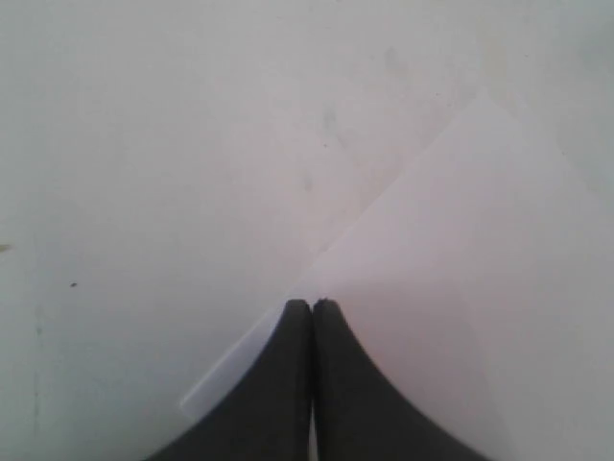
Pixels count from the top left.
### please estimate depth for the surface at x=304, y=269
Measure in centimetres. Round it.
14 cm.

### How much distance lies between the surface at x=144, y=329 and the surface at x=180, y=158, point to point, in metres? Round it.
0.05 m.

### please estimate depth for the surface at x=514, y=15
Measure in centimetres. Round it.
28 cm.

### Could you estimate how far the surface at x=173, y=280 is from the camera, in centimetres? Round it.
12 cm.

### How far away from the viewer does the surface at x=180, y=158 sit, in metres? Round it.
0.13 m.

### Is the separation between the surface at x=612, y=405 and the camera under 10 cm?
No.

